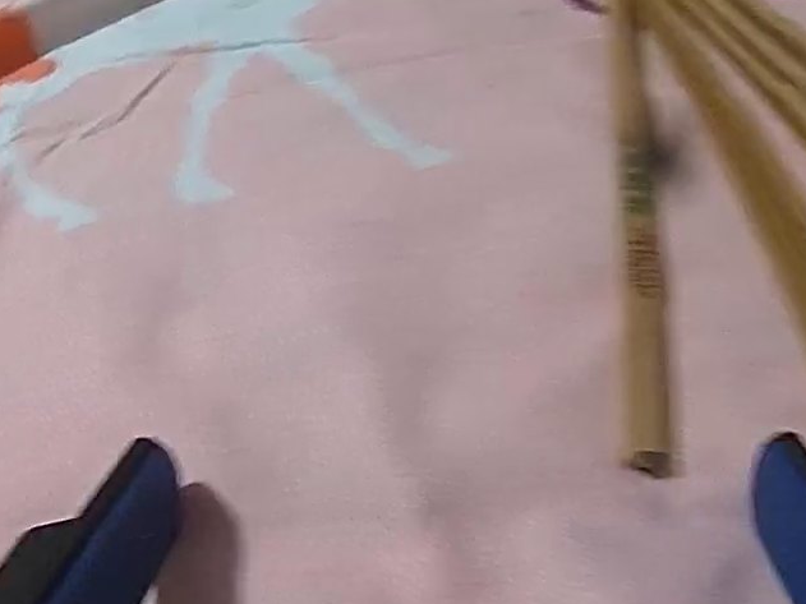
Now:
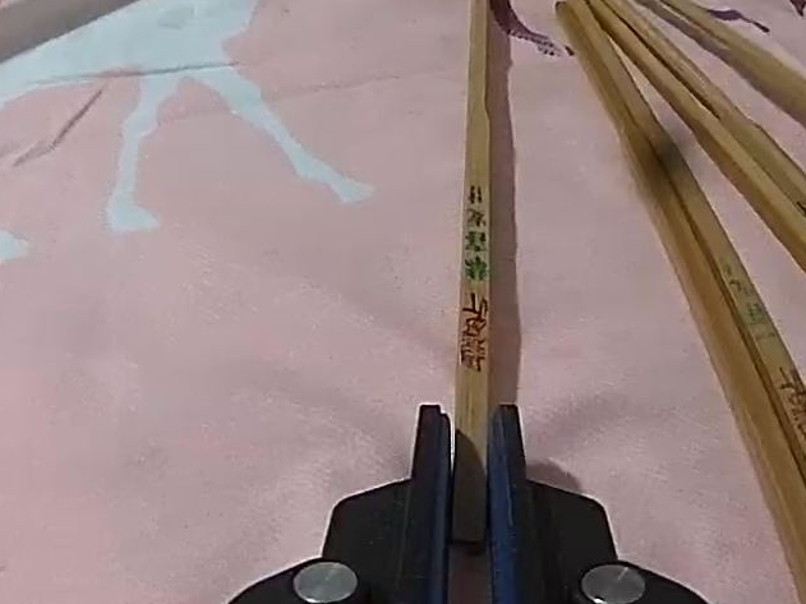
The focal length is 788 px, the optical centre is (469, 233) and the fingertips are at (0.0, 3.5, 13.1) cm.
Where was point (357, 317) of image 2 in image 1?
[438, 280]
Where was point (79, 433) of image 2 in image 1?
[145, 395]
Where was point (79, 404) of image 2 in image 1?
[146, 366]
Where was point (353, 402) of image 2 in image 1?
[435, 365]
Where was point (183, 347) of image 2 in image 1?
[258, 311]
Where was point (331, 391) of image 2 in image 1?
[412, 354]
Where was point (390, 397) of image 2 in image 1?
[477, 359]
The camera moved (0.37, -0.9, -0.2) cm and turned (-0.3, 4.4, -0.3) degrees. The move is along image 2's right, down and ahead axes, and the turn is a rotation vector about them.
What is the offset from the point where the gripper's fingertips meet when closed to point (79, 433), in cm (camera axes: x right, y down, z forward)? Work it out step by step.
Match in image 1: (145, 395)
Lens distortion: too large to triangulate
Depth by eye ≈ 13.1 cm
Right of the camera ≈ -7.3 cm
Down from the camera ≈ 3.7 cm
Offset = (right, down, depth) - fingertips = (-7.3, 3.7, 13.1) - (0.0, 3.5, 13.1) = (-7.3, 0.2, 0.0) cm
Is that point where the fingertips would close? no
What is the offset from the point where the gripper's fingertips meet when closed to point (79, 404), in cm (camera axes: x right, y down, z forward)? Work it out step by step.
Match in image 1: (146, 366)
Lens distortion: too large to triangulate
Depth by eye ≈ 13.6 cm
Right of the camera ≈ -7.5 cm
Down from the camera ≈ 3.3 cm
Offset = (right, down, depth) - fingertips = (-7.5, 3.3, 13.6) - (0.0, 3.5, 13.1) = (-7.5, -0.2, 0.5) cm
Is that point where the fingertips would close? no
